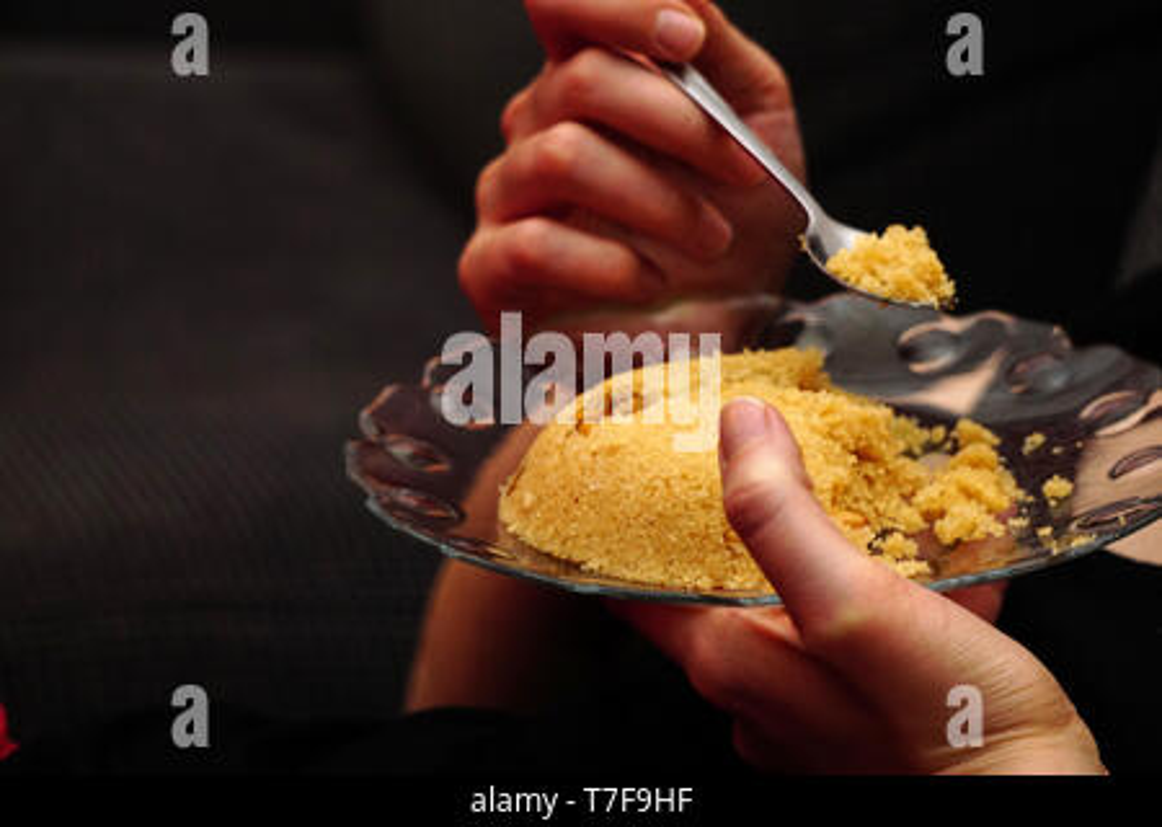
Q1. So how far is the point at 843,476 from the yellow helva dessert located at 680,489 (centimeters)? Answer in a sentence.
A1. The distance from the point at 843,476 to the yellow helva dessert located at 680,489 is 4 cm.

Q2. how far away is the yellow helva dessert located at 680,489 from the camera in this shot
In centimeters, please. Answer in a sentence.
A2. Seen from the camera, the yellow helva dessert located at 680,489 lies at a depth of 46 cm.

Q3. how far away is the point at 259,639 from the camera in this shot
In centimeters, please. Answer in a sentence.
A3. The distance between the lens and the point at 259,639 is 68 cm.

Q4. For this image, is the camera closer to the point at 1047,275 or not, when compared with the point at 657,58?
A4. no

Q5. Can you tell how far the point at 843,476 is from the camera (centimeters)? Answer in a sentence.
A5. In this image, the depth of the point at 843,476 is roughly 46 cm.

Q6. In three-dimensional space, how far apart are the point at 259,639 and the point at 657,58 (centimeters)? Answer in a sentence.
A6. The distance from the point at 259,639 to the point at 657,58 is 29 cm.

